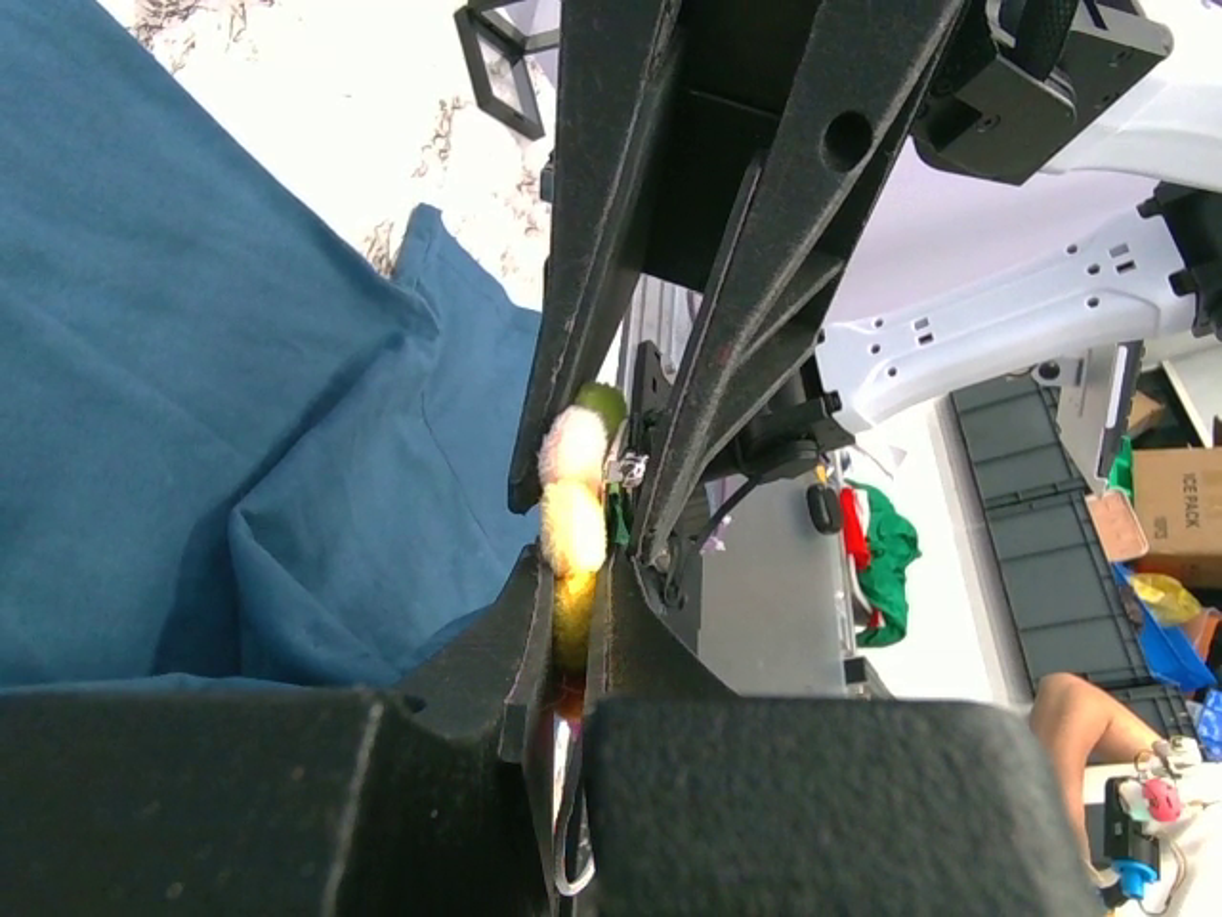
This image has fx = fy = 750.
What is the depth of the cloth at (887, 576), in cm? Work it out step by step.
Physical size ~ 25.1 cm
Edge pixels: (885, 496), (890, 645)
Size in pixels = sqrt((890 - 885)**2 + (645 - 496)**2) = 149 px
Distance = focal length * physical size / size in pixels = 750 * 25.1 / 149 = 126.3 cm
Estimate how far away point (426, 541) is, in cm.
32.9
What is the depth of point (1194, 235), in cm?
38.0
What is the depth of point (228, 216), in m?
0.281
